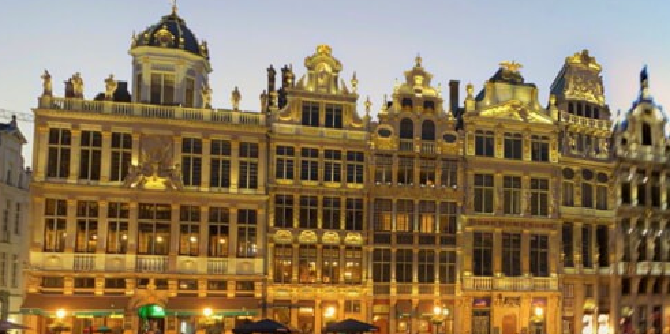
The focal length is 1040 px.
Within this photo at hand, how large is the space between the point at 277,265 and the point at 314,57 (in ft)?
31.5

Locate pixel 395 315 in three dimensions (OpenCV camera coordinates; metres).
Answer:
(2.76, 6.83, 48.02)

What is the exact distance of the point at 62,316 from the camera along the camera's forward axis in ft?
141

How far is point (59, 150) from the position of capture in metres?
43.8

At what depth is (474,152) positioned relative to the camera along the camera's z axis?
4994 centimetres

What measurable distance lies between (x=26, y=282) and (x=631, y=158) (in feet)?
101

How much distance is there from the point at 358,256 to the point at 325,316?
3138mm

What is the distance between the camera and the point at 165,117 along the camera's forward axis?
45.0m

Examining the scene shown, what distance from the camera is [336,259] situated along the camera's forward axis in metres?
47.5

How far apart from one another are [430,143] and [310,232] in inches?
285

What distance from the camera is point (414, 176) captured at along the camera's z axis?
48744mm

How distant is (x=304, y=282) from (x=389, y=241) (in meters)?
4.47

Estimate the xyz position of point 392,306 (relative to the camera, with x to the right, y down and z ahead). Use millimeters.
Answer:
(2635, 6387, 47969)

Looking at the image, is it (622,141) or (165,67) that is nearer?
(165,67)

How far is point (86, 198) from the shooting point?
43805mm

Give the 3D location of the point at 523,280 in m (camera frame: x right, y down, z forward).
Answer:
(9.07, 5.45, 50.20)

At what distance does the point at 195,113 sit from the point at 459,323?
51.5 feet

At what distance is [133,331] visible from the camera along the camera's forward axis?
43.9 m

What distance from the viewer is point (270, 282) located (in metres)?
46.1

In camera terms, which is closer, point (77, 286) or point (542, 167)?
point (77, 286)
